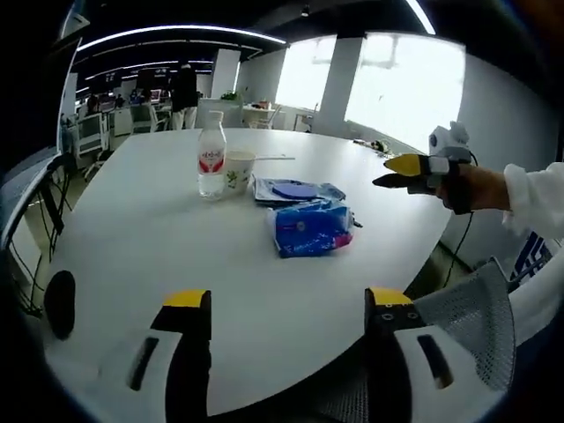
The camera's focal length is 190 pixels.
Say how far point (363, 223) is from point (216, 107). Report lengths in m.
1.678 m.
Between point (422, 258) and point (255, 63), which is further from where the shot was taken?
Point (255, 63).
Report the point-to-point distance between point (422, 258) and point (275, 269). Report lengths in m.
0.328 m.
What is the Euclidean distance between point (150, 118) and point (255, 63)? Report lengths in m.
4.321 m.
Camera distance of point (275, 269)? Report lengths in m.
0.253 m.
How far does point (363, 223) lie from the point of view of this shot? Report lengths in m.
0.401 m.
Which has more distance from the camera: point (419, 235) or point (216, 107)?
Point (216, 107).
